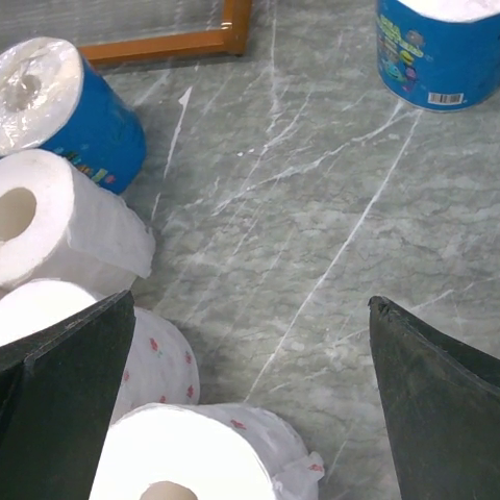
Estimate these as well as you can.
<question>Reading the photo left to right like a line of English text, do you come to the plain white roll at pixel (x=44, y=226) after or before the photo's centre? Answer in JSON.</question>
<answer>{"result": "before"}</answer>
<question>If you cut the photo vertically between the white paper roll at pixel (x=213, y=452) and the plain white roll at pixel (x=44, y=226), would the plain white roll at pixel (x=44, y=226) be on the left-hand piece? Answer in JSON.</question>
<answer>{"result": "yes"}</answer>
